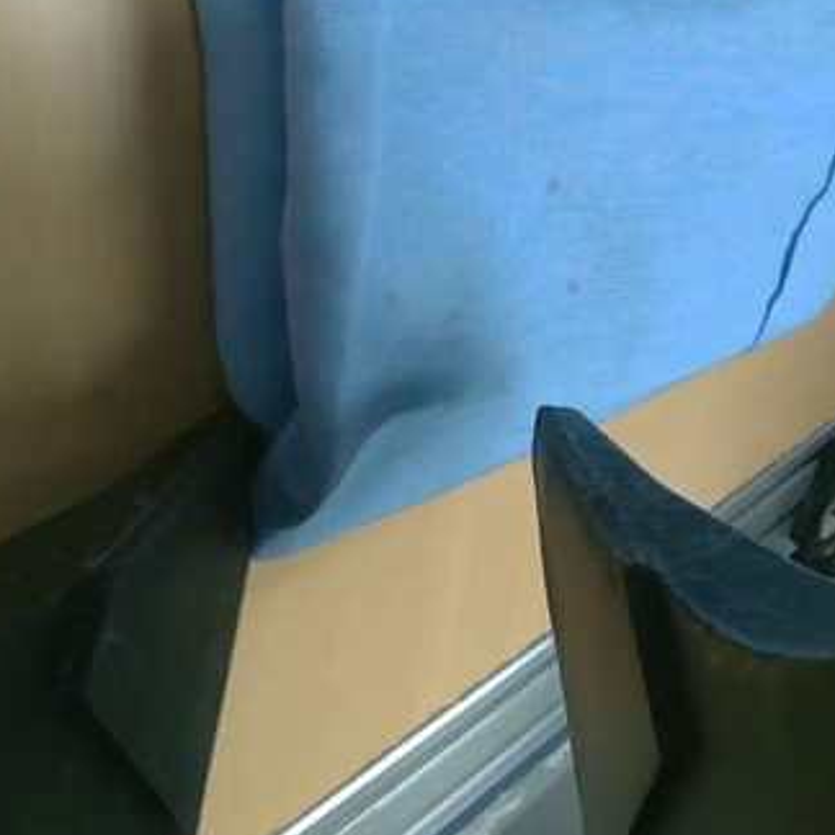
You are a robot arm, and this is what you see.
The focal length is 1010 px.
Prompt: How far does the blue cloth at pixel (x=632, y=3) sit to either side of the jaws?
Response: Right by 3.3 centimetres

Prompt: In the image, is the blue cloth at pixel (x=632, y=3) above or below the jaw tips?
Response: Above

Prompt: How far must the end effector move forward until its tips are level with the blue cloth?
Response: 3.5 centimetres

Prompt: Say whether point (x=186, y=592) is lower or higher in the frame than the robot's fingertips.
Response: Lower

